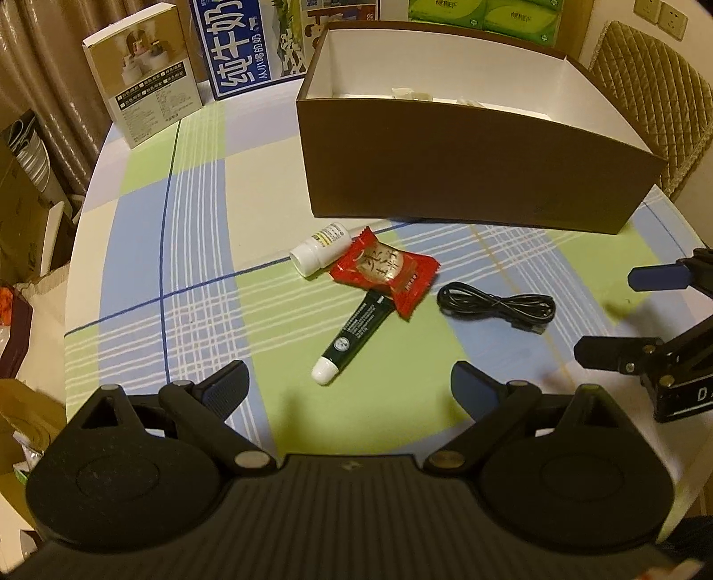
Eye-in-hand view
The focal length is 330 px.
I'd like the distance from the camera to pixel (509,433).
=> roughly 6.9cm
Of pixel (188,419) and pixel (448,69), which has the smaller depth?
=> pixel (188,419)
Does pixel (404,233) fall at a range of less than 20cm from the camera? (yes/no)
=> no
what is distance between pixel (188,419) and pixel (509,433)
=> roughly 8.1cm
